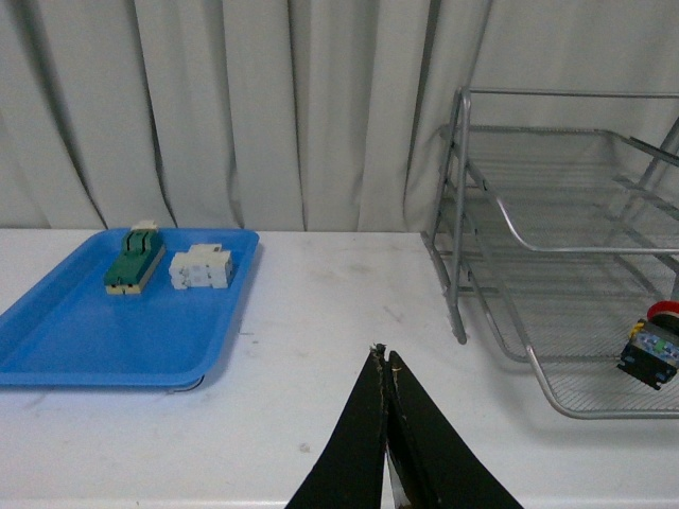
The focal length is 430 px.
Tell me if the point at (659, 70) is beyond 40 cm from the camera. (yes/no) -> yes
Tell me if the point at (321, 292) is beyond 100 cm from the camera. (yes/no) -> no
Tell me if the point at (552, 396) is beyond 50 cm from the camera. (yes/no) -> no
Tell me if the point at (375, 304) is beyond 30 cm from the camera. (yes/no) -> yes
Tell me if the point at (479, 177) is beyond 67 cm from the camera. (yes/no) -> no
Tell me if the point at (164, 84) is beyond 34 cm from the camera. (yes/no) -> yes
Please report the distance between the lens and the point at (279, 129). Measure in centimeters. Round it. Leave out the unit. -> 63
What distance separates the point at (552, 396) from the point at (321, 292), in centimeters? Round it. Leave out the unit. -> 34
